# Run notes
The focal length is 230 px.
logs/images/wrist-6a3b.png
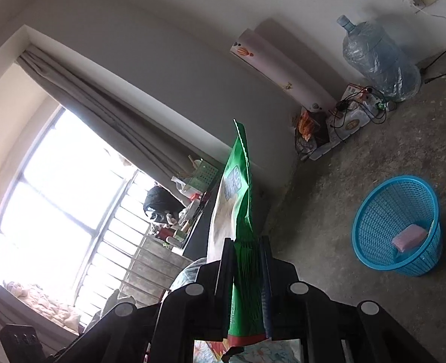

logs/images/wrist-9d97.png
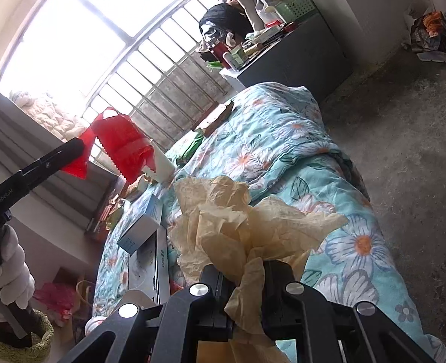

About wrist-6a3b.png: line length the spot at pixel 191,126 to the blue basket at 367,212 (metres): 1.10
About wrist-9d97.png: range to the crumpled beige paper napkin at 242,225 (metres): 0.09
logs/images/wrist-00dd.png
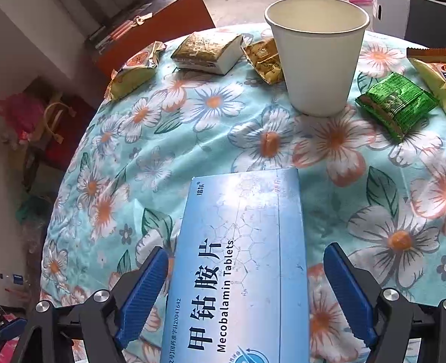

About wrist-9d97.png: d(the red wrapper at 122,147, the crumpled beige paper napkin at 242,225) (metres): 0.16
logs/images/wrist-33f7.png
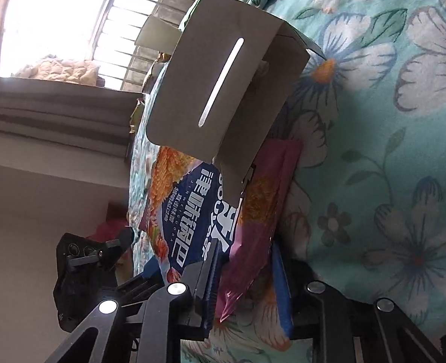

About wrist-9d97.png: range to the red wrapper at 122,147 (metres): 0.20
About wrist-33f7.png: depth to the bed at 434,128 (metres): 0.05
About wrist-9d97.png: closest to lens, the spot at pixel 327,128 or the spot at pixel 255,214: spot at pixel 255,214
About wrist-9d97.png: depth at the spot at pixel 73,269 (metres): 1.22
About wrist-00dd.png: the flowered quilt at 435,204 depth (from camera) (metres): 0.11
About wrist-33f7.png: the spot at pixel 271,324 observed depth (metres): 0.10
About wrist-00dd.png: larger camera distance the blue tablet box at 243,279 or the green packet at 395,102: green packet
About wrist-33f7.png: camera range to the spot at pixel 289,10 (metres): 0.13
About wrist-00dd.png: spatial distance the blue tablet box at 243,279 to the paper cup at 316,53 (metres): 0.14
